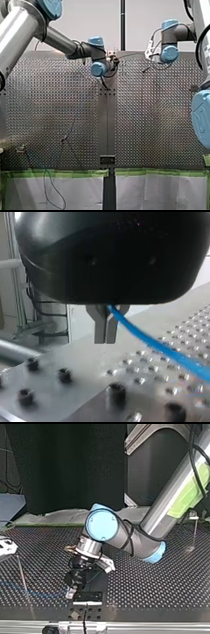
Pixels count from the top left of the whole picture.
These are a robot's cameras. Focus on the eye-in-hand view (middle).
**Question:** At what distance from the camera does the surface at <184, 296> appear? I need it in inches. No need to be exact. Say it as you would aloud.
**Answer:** Seventeen inches

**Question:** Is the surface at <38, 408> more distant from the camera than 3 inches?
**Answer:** Yes

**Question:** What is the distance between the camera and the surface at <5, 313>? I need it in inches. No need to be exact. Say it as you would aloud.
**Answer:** Ninety-nine inches

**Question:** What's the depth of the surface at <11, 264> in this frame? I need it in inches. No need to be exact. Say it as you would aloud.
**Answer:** Sixty-six inches

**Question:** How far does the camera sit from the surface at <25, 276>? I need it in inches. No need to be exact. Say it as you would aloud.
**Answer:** Seventy-five inches

